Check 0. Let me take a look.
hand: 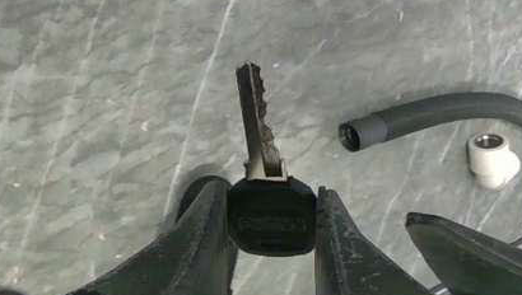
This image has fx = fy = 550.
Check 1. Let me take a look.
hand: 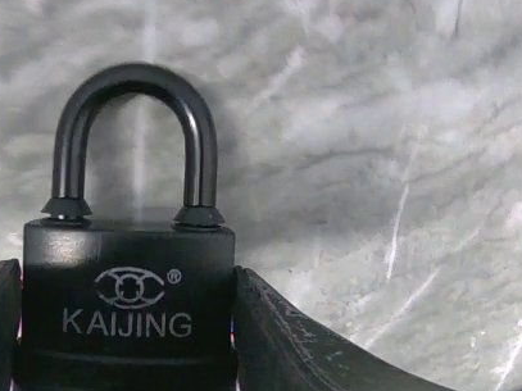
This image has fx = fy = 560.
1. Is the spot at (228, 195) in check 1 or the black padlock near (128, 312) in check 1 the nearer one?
the black padlock near (128, 312) in check 1
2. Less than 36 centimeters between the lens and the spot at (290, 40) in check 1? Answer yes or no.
yes
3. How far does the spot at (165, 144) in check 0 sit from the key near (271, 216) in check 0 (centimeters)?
~20.1 centimeters
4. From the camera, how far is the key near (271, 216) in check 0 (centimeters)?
~14.6 centimeters
